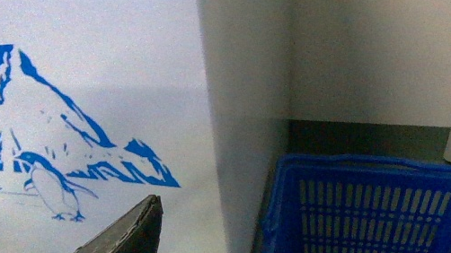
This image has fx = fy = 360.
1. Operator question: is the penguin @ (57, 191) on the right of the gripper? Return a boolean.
false
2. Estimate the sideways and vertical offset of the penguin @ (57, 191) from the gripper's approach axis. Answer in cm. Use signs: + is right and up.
[-20.0, -13.3]
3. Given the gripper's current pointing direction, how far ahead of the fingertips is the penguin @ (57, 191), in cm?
16.4
